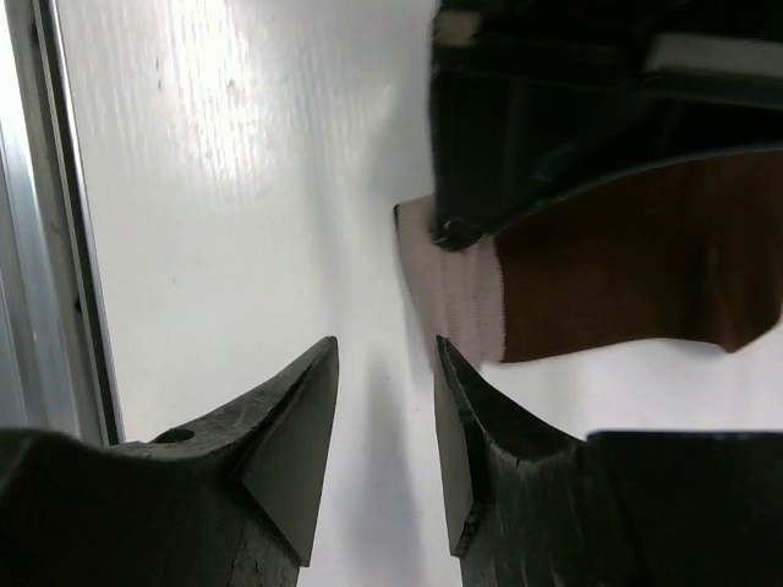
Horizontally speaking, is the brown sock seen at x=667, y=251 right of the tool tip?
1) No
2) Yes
2) Yes
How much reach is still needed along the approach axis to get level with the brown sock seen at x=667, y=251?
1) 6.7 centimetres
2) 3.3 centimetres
1) 6.7 centimetres
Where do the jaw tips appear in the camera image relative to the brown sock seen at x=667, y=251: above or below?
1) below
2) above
1) below
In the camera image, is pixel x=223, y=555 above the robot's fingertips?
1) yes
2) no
2) no
